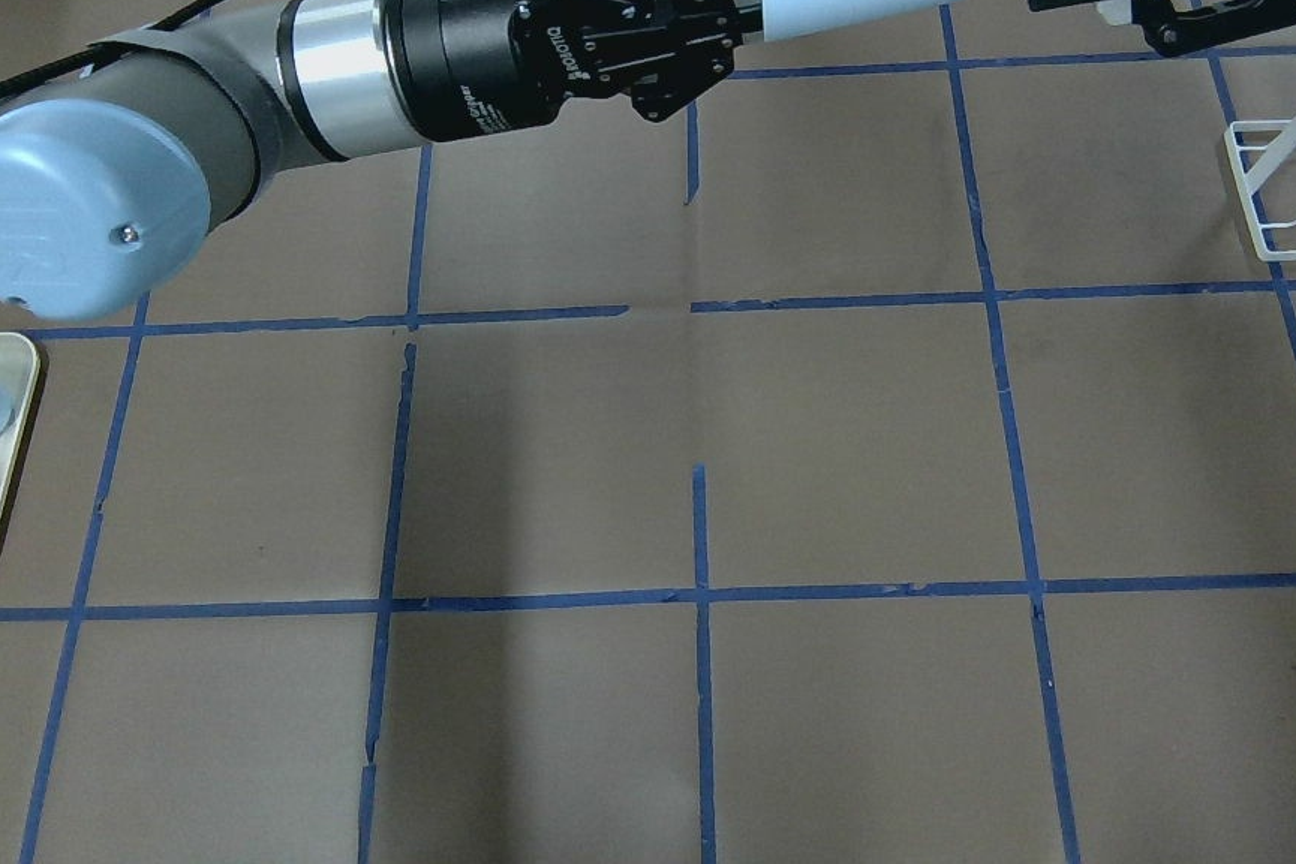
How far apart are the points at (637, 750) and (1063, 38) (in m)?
0.732
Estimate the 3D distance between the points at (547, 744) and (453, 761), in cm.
6.8
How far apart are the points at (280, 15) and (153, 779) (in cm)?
58.2
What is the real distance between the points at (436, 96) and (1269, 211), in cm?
74.9
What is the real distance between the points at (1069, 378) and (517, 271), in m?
0.465
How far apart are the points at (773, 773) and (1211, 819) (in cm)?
29.6
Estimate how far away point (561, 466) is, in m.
0.831
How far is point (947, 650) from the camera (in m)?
0.764
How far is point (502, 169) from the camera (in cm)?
95.0
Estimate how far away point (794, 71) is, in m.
0.980
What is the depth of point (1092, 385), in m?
0.833
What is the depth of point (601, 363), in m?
0.866
